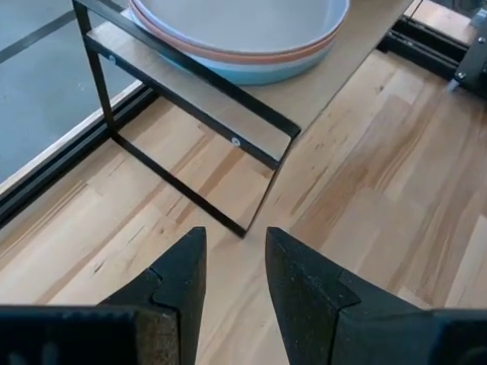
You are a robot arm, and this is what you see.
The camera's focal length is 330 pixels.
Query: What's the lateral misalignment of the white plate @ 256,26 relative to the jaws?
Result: Right: 3.0 centimeters
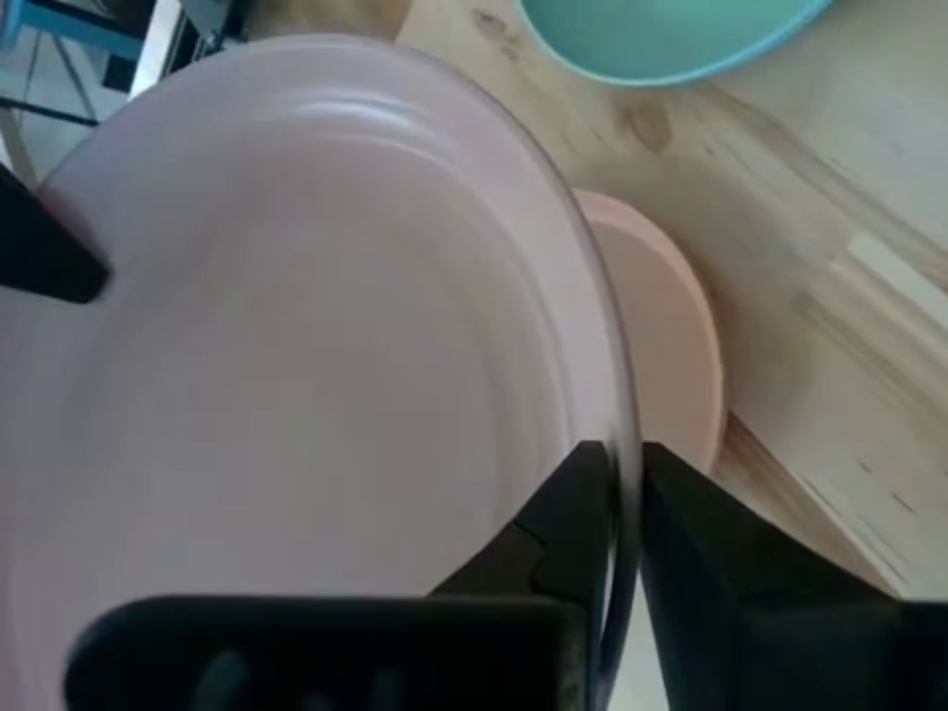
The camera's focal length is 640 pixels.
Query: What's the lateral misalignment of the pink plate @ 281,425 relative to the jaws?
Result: Left: 8.1 centimeters
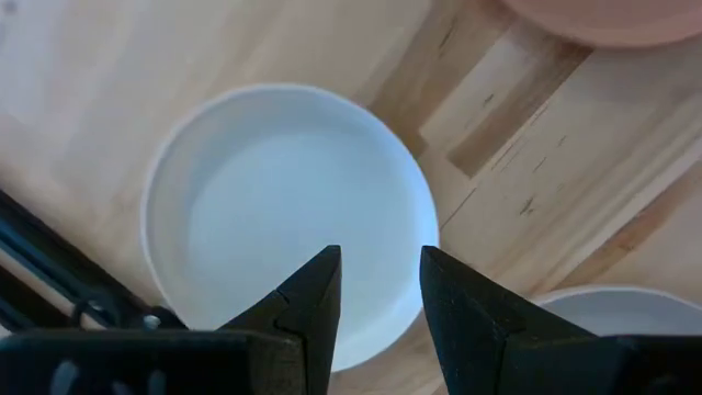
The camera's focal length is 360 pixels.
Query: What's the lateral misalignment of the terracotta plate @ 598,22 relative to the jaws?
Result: Right: 12.6 centimeters
